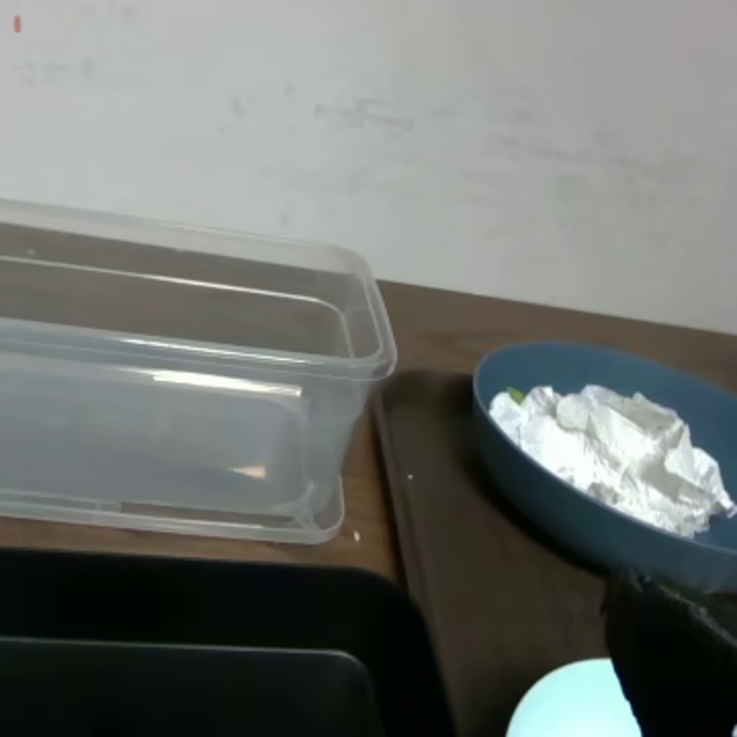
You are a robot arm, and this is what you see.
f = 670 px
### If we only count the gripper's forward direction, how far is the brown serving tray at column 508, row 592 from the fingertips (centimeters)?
16.9

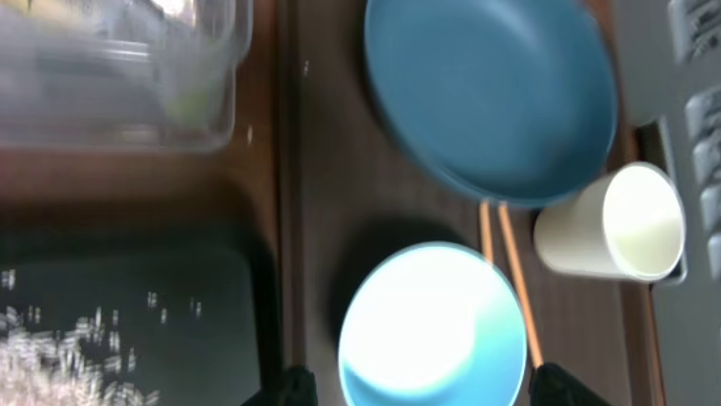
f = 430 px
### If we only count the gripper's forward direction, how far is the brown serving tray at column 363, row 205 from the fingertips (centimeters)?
19.4

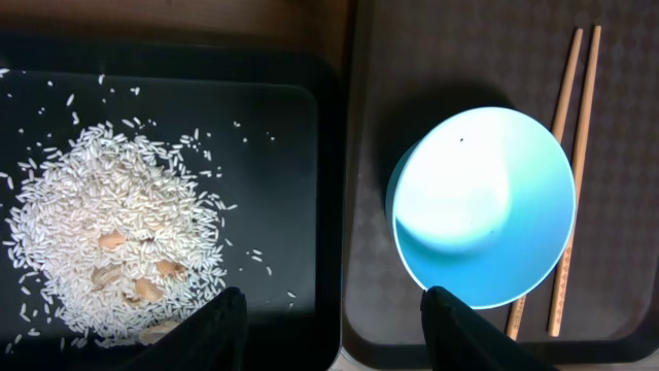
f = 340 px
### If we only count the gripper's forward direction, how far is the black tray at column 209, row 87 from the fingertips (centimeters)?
13.7

